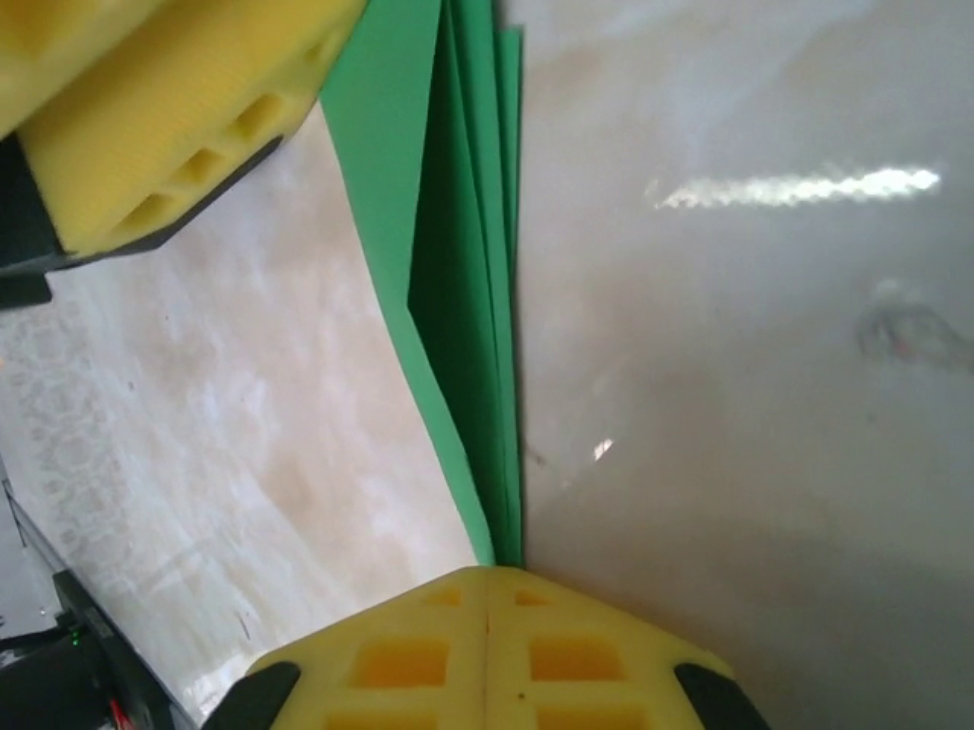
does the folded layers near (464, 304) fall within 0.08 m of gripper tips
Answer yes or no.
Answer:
Yes.
